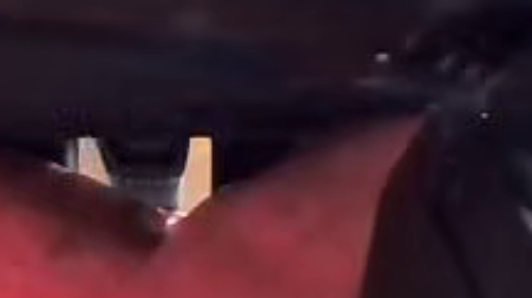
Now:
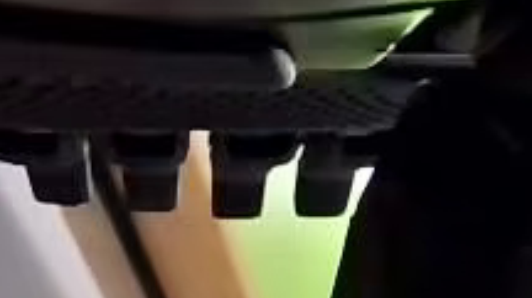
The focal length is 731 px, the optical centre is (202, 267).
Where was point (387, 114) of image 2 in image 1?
on the gripper
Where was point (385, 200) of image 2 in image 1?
on the gripper
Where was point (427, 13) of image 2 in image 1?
on the gripper
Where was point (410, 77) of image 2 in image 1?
on the gripper
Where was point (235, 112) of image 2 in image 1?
on the gripper
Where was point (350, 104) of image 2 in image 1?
on the gripper
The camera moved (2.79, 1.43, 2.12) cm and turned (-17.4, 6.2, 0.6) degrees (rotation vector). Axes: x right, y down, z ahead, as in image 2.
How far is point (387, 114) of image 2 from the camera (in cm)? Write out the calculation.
Same point in image 1: it moves with the camera, so can't triangulate
Depth ≈ 7.8 cm
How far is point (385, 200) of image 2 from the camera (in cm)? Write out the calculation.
Same point in image 1: it moves with the camera, so can't triangulate
Depth ≈ 5.5 cm
